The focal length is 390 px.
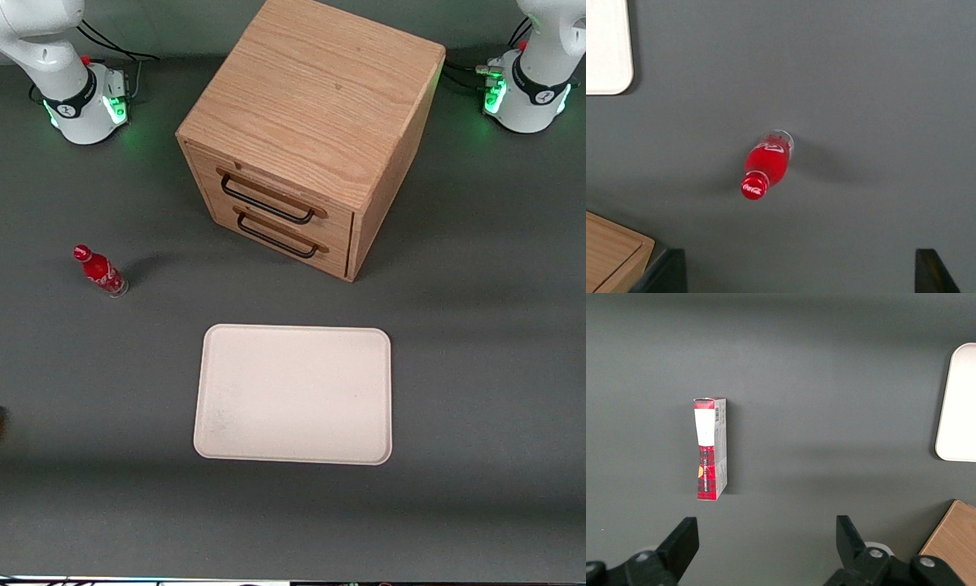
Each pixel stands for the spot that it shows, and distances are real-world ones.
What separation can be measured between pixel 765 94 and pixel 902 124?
0.214 meters

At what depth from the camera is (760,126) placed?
1.999 feet

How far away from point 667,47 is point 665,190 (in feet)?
0.736

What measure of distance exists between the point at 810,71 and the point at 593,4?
13.13 inches

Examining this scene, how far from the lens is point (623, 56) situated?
0.603 m

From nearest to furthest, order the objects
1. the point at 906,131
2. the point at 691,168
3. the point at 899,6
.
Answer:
the point at 899,6 → the point at 906,131 → the point at 691,168

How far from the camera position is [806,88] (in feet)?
1.928

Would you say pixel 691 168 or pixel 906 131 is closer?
pixel 906 131

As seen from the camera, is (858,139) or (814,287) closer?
(858,139)

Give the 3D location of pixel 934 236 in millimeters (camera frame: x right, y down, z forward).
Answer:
(252, 148, 625)

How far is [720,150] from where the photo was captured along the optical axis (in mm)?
626

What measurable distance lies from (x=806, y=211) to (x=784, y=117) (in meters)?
0.156

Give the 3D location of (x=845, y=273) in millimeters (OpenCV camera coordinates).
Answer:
(107, 211, 655)

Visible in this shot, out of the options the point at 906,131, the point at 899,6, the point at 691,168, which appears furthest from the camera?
the point at 691,168

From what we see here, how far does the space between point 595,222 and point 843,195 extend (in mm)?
397

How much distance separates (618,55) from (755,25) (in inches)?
8.33

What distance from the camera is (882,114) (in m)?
0.585

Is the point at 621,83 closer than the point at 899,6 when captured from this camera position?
No

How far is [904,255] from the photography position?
638mm

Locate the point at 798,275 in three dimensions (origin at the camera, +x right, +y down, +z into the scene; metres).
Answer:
(0.030, 0.214, 0.665)

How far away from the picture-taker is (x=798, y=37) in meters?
0.570

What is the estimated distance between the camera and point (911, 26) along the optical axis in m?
0.549

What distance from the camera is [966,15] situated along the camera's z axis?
1.761ft
